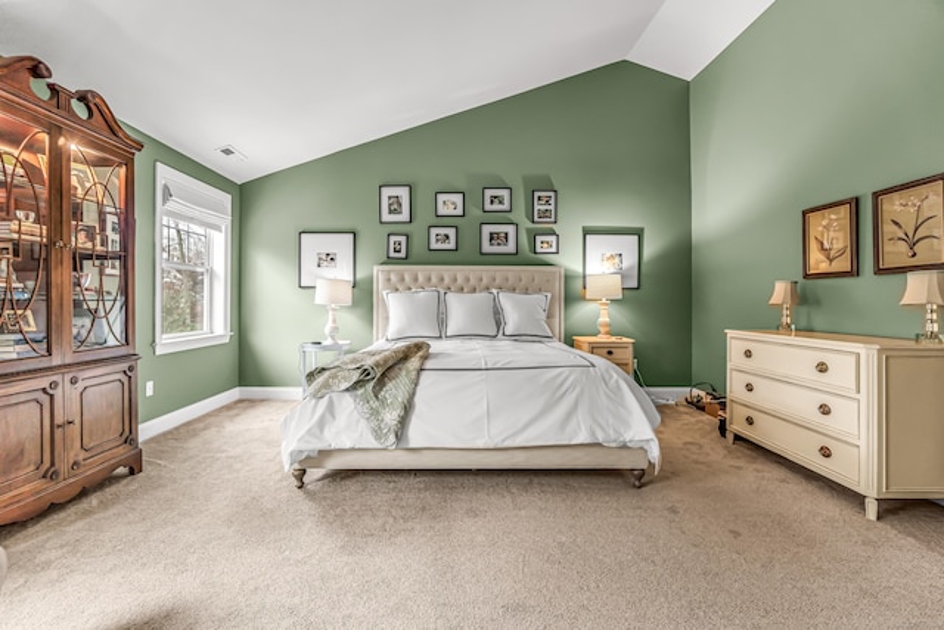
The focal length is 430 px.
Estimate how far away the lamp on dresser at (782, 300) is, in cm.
299.1
